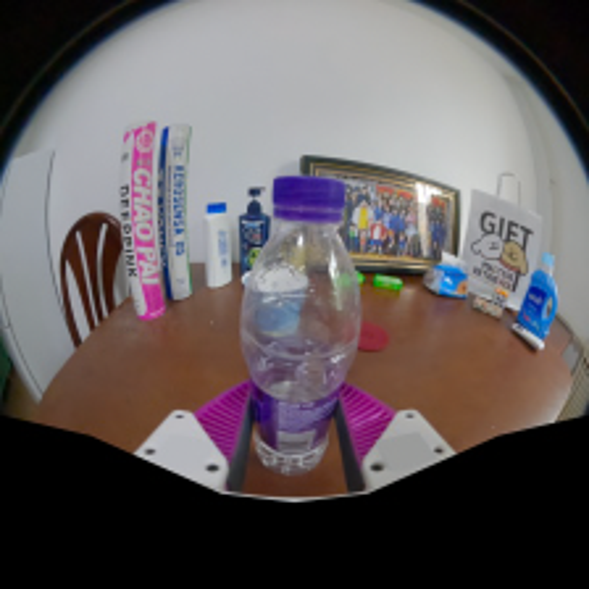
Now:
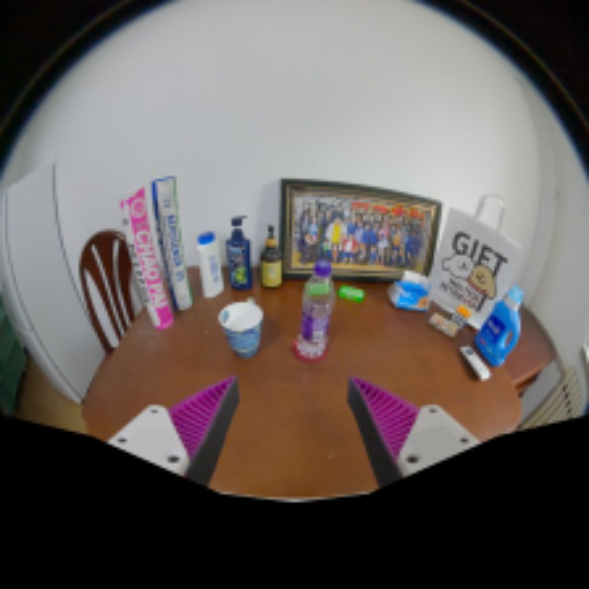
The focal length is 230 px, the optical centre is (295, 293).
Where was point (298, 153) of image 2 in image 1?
[318, 134]
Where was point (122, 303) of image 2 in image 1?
[103, 303]
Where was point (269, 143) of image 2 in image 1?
[288, 122]
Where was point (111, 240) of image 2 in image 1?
[99, 224]
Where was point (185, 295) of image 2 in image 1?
[183, 278]
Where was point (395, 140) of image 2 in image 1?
[411, 129]
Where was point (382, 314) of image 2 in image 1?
[427, 301]
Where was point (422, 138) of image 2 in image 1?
[433, 128]
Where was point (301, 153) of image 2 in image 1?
[321, 134]
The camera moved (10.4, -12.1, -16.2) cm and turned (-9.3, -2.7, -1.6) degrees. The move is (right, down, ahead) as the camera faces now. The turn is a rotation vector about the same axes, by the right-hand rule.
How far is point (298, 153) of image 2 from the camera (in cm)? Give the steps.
In image 1: (318, 134)
Lens distortion: too large to triangulate
Depth ≈ 66.1 cm
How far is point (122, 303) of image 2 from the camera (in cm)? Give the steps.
In image 1: (103, 303)
Lens distortion: too large to triangulate
Depth ≈ 74.2 cm
